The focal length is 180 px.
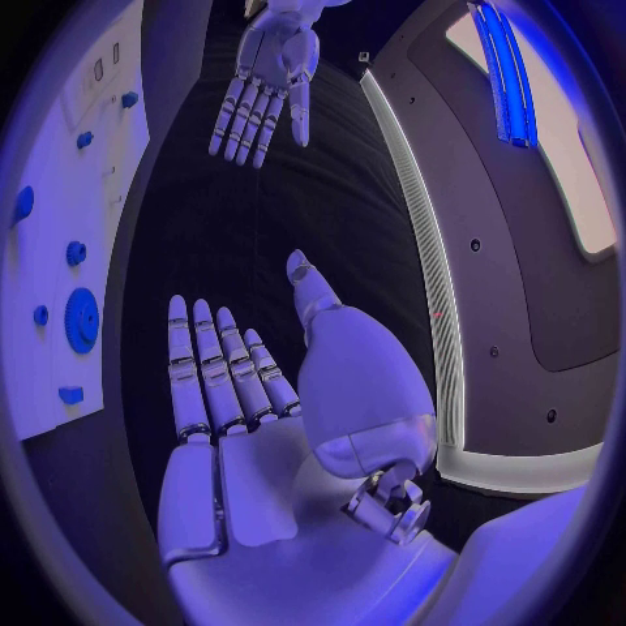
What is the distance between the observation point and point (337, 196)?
900mm

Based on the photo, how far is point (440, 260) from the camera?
1.078 metres

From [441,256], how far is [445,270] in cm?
9.7

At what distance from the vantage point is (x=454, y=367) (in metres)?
0.945

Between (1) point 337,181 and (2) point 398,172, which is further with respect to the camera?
(2) point 398,172

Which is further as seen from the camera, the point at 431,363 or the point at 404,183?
the point at 404,183

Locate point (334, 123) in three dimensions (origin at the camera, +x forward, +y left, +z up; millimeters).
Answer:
(1114, -219, 1253)

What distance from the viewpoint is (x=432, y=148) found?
106.0 cm

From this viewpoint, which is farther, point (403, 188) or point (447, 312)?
point (403, 188)

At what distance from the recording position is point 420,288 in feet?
3.620

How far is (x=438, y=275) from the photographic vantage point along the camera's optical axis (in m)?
1.085

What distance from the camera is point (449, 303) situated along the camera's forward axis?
3.306ft

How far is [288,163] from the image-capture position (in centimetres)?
80.3

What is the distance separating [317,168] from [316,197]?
196 millimetres

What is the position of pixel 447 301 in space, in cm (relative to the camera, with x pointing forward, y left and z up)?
(101.6, -99.9, 6.3)

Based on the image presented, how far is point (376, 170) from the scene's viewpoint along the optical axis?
1.191m

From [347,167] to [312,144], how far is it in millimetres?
269

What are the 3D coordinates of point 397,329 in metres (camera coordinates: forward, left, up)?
(0.902, -0.497, -0.073)

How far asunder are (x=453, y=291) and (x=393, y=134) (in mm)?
1482

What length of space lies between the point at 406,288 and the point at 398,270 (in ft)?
0.353

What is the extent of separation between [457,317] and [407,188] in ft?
3.323
